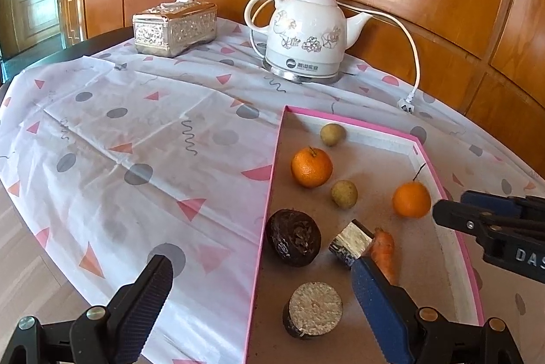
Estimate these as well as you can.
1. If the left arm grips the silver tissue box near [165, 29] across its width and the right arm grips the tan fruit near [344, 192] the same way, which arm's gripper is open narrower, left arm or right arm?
Right arm
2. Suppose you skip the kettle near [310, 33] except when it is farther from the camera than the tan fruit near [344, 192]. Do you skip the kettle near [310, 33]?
No
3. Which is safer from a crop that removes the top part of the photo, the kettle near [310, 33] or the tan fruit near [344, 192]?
The tan fruit
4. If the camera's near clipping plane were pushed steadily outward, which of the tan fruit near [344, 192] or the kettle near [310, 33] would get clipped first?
The tan fruit
